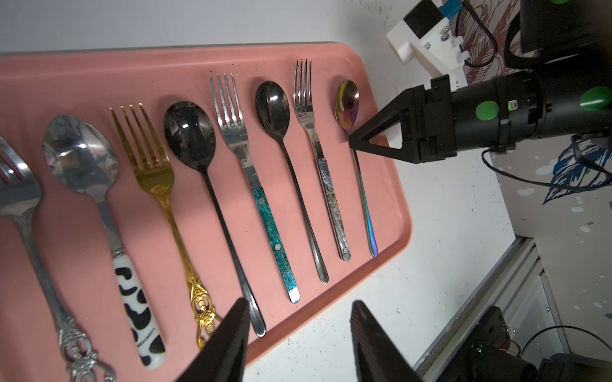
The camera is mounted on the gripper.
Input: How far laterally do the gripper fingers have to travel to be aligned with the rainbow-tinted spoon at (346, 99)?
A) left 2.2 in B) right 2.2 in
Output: B
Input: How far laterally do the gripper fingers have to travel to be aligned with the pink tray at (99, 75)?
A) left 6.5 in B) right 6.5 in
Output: A
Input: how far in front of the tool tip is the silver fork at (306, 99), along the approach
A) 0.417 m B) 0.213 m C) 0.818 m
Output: B
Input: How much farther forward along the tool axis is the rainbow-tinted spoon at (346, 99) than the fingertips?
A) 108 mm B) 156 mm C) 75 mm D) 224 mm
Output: D
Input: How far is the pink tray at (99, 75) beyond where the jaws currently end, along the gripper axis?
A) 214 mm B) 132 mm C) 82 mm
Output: B
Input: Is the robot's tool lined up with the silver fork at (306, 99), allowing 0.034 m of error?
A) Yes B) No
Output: B
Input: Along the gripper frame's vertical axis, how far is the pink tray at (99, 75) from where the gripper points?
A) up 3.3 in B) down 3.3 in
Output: A
